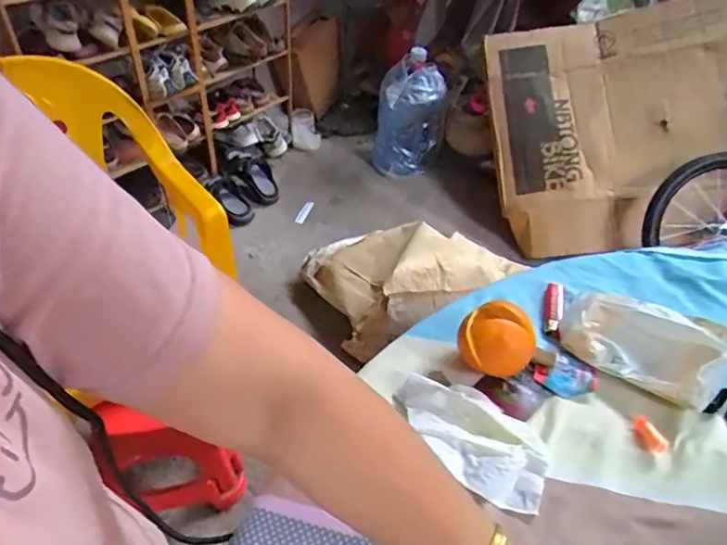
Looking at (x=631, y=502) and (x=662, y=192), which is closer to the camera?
(x=631, y=502)

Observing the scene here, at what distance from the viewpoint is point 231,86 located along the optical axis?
244.5 centimetres

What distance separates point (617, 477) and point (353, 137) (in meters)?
2.385

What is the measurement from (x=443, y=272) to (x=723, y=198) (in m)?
1.297

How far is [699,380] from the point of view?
0.533 meters

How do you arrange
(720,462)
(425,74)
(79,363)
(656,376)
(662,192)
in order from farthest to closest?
1. (425,74)
2. (662,192)
3. (656,376)
4. (720,462)
5. (79,363)

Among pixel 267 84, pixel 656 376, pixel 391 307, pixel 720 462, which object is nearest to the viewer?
pixel 720 462

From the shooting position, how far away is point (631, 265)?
2.338ft

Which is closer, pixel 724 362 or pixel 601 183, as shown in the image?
pixel 724 362

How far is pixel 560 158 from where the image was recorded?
2027mm

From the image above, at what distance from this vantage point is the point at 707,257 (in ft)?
2.400

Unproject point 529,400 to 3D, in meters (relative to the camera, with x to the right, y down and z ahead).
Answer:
(0.167, 0.129, 0.545)

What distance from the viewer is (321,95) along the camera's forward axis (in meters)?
2.784

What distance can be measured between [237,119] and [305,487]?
220.8 centimetres

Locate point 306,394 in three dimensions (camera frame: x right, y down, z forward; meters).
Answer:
(-0.030, 0.063, 0.277)

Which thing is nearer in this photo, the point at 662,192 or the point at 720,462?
the point at 720,462

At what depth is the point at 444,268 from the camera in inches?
57.13

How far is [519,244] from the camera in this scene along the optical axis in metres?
2.080

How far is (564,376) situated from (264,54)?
1939mm

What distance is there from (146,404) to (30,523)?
85 mm

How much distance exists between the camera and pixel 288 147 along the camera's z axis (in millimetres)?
2560

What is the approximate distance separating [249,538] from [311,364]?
0.239 m

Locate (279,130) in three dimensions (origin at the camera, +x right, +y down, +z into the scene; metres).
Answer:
(-0.396, -0.669, 2.491)
